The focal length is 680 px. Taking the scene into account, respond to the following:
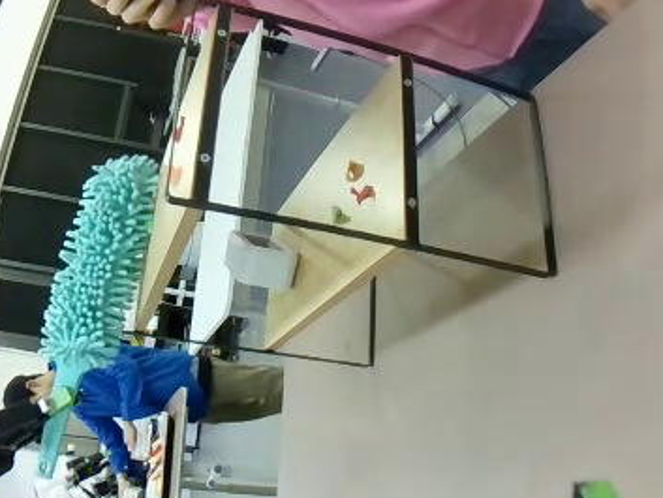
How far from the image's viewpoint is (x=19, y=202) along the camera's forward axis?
502.3cm

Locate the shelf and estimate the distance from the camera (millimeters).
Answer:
[346,188], 653 millimeters

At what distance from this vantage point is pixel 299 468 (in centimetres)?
111.8

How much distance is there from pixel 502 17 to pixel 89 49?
532.3 cm

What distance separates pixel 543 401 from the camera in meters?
0.59

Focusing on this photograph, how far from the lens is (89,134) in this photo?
5240 mm

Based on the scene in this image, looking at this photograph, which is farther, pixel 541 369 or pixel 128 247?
pixel 128 247

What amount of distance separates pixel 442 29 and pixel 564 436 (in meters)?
0.45

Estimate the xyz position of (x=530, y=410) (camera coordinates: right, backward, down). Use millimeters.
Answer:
(186, -605, 146)

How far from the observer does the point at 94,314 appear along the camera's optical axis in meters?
0.73

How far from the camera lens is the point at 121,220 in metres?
0.76

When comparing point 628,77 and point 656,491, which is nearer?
point 656,491

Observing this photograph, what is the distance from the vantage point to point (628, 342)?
0.51 m

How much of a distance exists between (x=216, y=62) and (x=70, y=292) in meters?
0.35

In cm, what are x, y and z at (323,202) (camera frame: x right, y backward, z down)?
(-0.7, -69.1, -4.8)

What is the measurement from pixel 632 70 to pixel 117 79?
537.0cm

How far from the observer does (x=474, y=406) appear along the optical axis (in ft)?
2.26

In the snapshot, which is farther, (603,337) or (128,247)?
(128,247)
